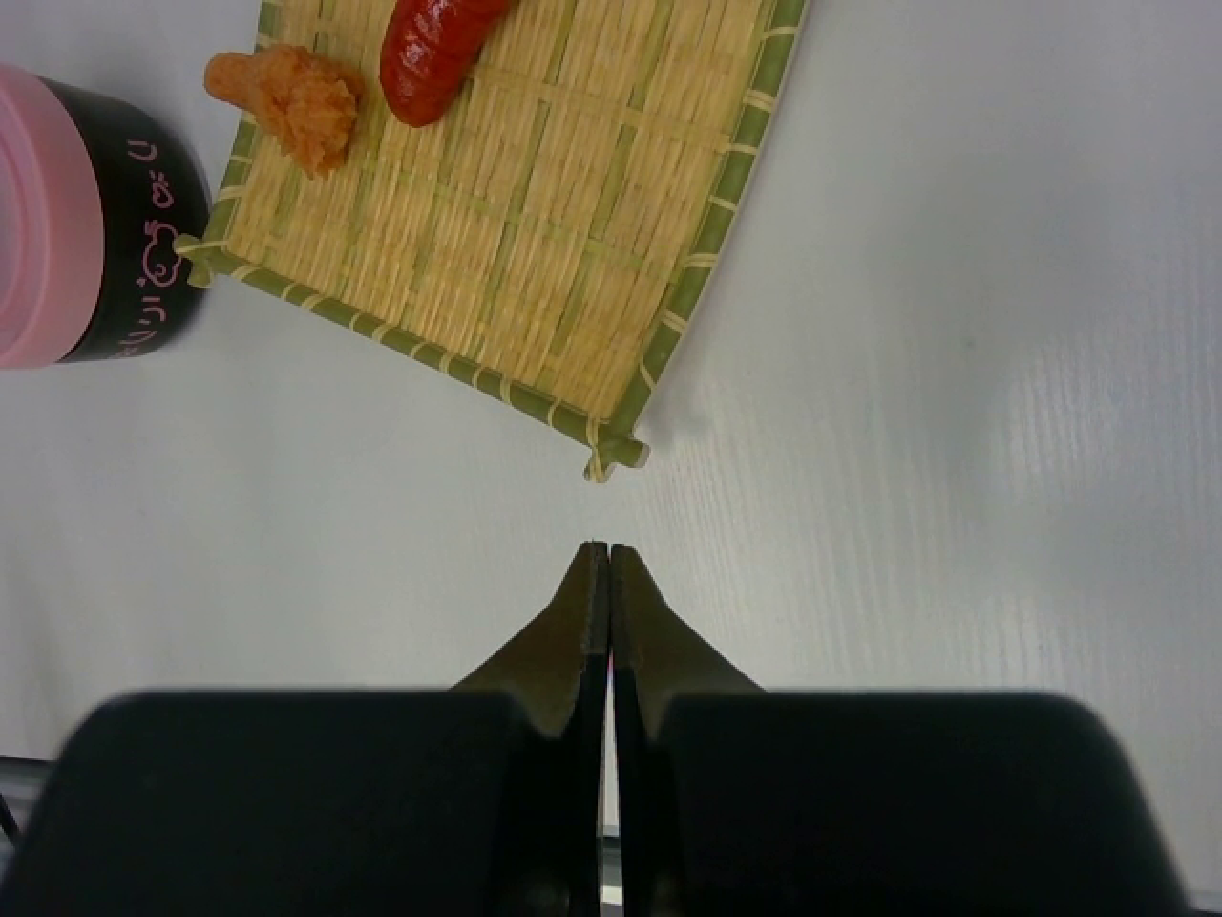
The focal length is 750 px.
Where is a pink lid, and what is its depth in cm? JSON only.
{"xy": [52, 234], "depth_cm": 27.7}
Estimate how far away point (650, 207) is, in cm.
24.3
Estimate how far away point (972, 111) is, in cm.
20.6
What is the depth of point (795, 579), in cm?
25.2
